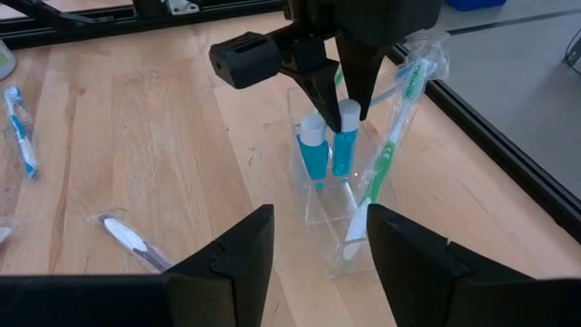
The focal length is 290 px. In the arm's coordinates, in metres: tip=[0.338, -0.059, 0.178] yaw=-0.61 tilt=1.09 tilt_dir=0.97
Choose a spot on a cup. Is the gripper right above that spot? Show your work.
Cup: at (331, 196)
Going straight down, the gripper lands: below the picture
Gap right in the picture ≈ 0.030 m
Gap up in the picture ≈ 0.131 m
Picture right, in the arm's axes = (cos(yaw), sin(yaw)) = (cos(-0.61), sin(-0.61)) = (0.820, -0.573)
Picture up, in the arm's axes = (-sin(yaw), cos(yaw)) = (0.573, 0.820)
Move = gap right × picture right + gap up × picture up = 0.030 × (0.820, -0.573) + 0.131 × (0.573, 0.820) = (0.100, 0.090) m
Goal = tip + move = (0.338, -0.059) + (0.100, 0.090) = (0.438, 0.031) m
Distance to move = √(0.100² + 0.090²) = 0.135 m
Lined up (within 0.02 m)? 0.135 ≥ 0.02, so no
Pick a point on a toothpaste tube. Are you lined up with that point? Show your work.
Toothpaste tube: at (343, 144)
Going straight down, the gripper lands: below the picture
Gap right in the picture ≈ 0.036 m
Gap up in the picture ≈ 0.136 m
Picture right, in the arm's axes = (cos(yaw), sin(yaw)) = (cos(-0.61), sin(-0.61)) = (0.820, -0.573)
Picture up, in the arm's axes = (-sin(yaw), cos(yaw)) = (0.573, 0.820)
Move = gap right × picture right + gap up × picture up = 0.036 × (0.820, -0.573) + 0.136 × (0.573, 0.820) = (0.107, 0.091) m
Goal = tip + move = (0.338, -0.059) + (0.107, 0.091) = (0.445, 0.032) m
Distance to move = √(0.107² + 0.091²) = 0.140 m
Lined up (within 0.02 m)? 0.140 ≥ 0.02, so no
